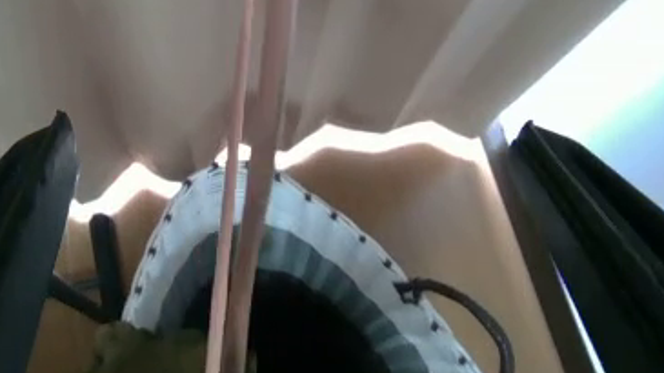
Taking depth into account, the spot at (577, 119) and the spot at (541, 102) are 90mm apart.
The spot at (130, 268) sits 1054mm from the camera.
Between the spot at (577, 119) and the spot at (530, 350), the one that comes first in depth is the spot at (577, 119).
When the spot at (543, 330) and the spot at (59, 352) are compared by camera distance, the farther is the spot at (543, 330).
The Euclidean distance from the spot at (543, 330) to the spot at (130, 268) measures 811mm.
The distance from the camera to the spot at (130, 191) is 1090mm.
